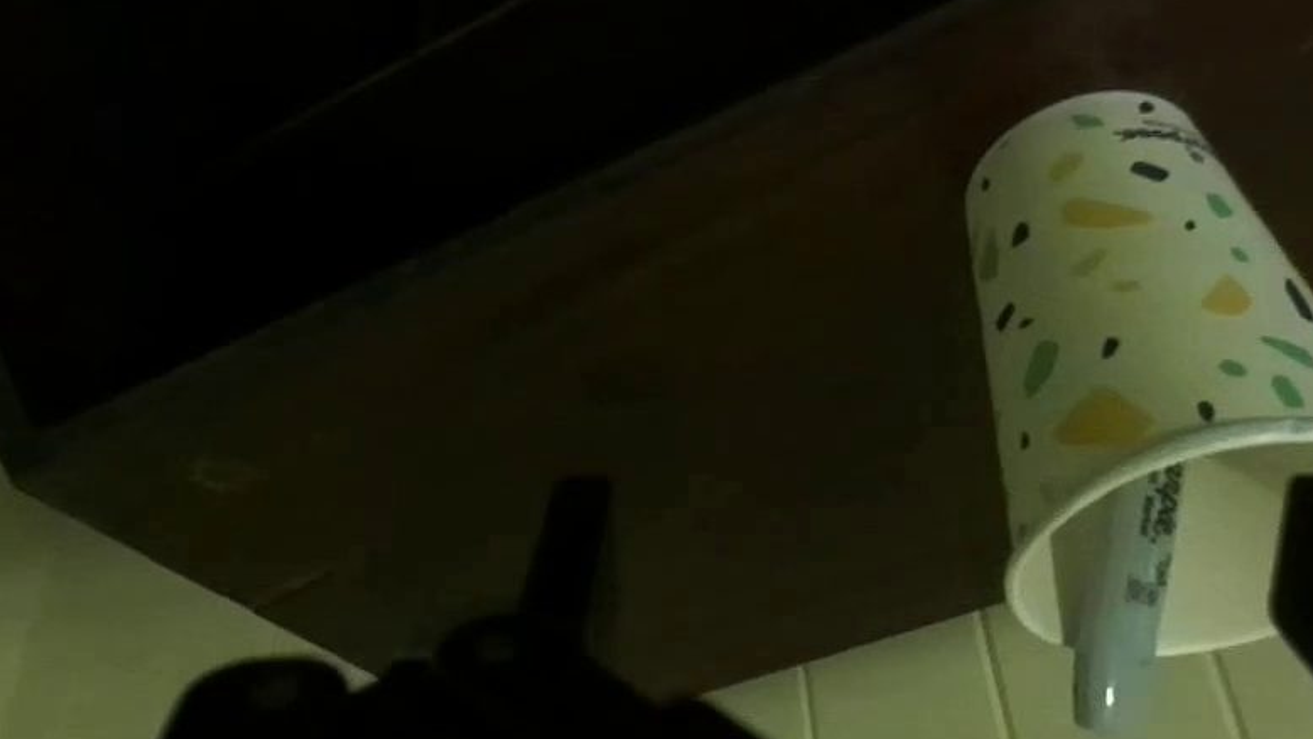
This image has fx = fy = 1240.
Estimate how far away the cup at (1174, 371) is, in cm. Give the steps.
Actual size: about 7.5 cm
Endpoints: (1006, 501), (1300, 276)
Size in pixels = sqrt((1300 - 1006)^2 + (501 - 276)^2) = 370 px
Depth = focal length * actual size / size in pixels = 1240 * 7.5 / 370 = 25.1 cm
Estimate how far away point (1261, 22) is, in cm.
28.4
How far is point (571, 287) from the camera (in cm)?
33.3
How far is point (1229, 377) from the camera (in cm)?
22.6
